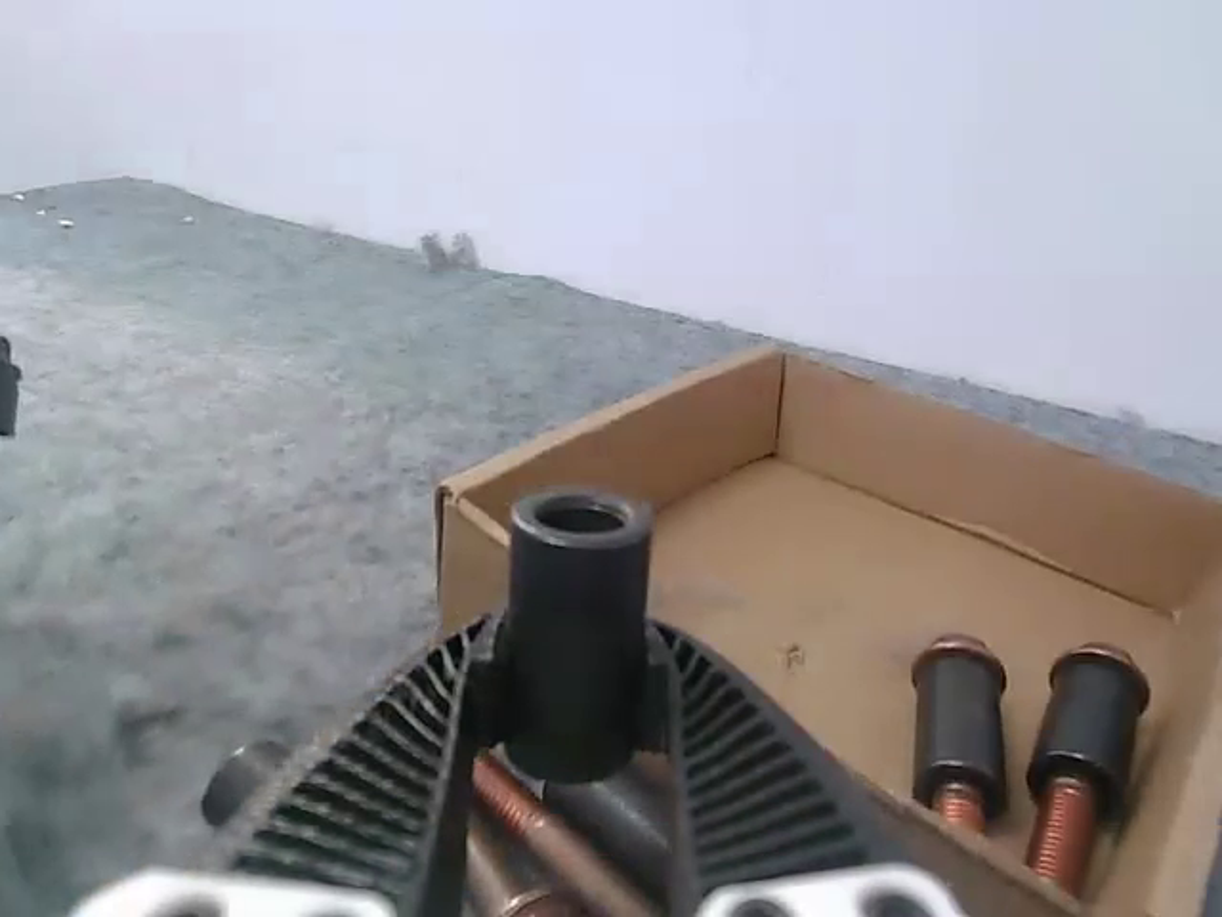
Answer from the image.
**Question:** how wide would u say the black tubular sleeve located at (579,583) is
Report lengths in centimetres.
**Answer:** 1.8 centimetres

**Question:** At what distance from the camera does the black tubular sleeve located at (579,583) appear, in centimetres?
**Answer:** 10.5 centimetres

